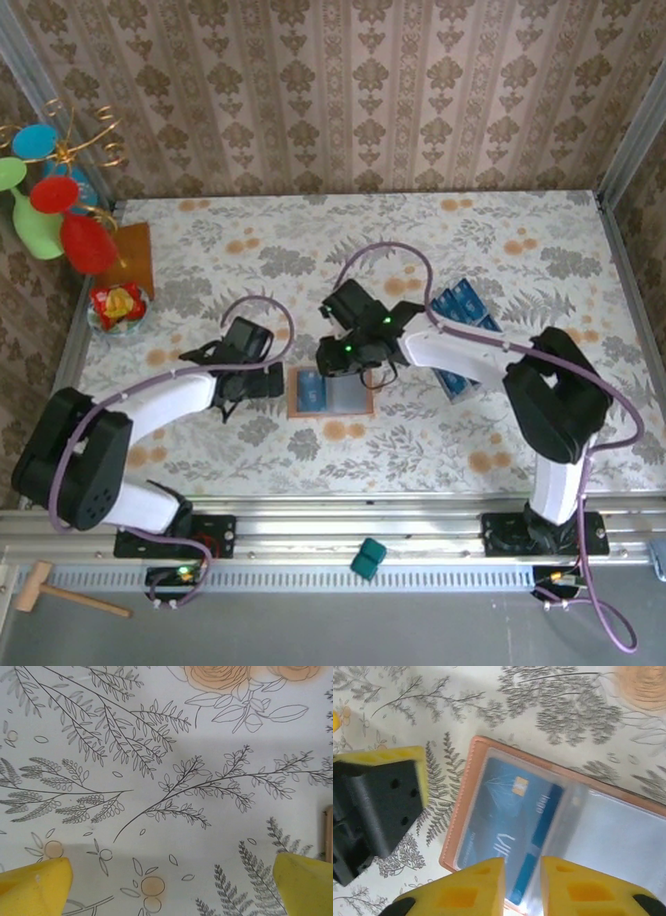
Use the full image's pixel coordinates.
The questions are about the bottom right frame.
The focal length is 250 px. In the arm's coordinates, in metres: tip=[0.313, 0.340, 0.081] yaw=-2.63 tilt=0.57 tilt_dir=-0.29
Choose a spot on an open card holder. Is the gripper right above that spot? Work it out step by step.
Open card holder: pixel (633, 838)
Spot straight below the gripper: (563, 829)
Error right in the image ≈ 0.038 m
Error up in the image ≈ -0.003 m
Image right, in the arm's axes = (cos(yaw), sin(yaw)) = (cos(-2.63), sin(-2.63)) = (-0.872, -0.490)
Image up, in the arm's axes = (-sin(yaw), cos(yaw)) = (0.490, -0.872)
Move = error right × image right + error up × image up = 0.038 × (-0.872, -0.490) + (-0.003) × (0.490, -0.872) = (-0.035, -0.016) m
New position = tip + move = (0.313, 0.340) + (-0.035, -0.016) = (0.278, 0.324) m
Length of the move = √((-0.035)² + (-0.016)²) = 0.038 m
Lined up (within 0.02 m)? 0.038 ≥ 0.02, so no
